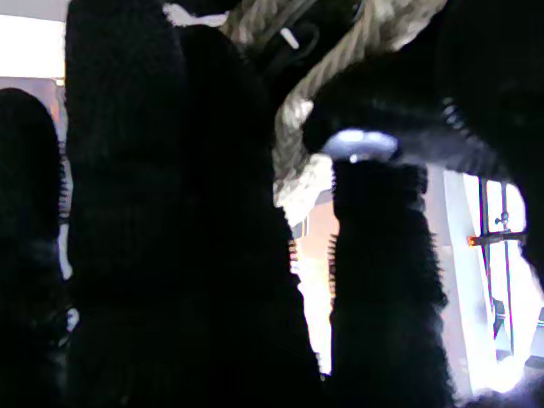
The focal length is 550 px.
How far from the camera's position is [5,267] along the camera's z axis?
3.81 inches

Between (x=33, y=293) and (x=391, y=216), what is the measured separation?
0.074 meters

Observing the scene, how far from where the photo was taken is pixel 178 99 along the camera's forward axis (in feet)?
0.256

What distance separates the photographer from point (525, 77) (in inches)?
2.78

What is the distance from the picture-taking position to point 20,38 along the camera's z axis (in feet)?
1.395

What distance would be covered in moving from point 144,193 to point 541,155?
2.05 inches

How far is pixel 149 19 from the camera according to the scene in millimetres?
75

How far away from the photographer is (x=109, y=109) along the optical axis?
7.3 centimetres

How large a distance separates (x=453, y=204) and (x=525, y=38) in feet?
3.651

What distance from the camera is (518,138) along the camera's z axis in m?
0.070

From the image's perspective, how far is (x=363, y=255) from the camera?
0.122m

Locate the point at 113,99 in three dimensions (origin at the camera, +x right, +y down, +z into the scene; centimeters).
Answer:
(-2.2, -1.4, 7.3)

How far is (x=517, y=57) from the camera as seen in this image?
0.073m

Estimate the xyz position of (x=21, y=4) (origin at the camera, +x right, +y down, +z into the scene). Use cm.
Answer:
(-20.9, -16.6, 42.9)

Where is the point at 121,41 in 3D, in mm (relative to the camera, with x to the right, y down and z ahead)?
(-21, -22, 72)
